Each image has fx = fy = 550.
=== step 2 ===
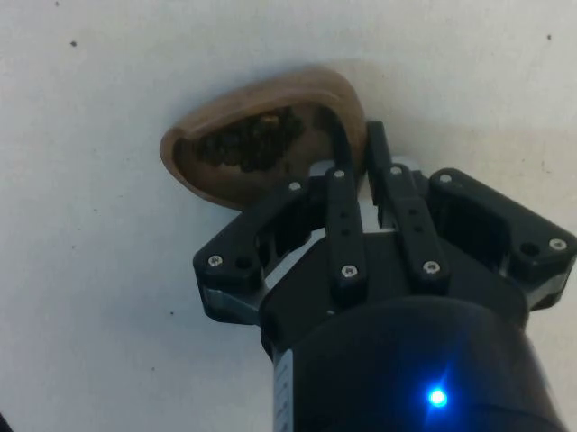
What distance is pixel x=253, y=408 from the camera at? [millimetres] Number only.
441
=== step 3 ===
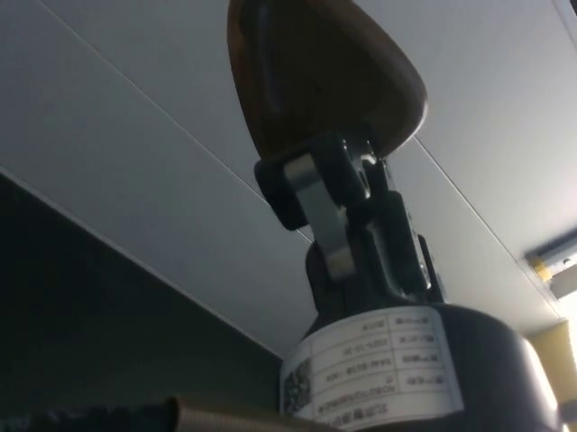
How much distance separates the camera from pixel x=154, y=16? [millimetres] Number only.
586
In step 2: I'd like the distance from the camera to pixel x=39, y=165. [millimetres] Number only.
317
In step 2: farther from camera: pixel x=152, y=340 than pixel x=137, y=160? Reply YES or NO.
YES
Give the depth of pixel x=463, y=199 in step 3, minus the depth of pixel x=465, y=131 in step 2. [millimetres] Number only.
522
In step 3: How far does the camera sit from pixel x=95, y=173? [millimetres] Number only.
731
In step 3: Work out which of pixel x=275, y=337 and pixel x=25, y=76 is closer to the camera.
pixel x=25, y=76
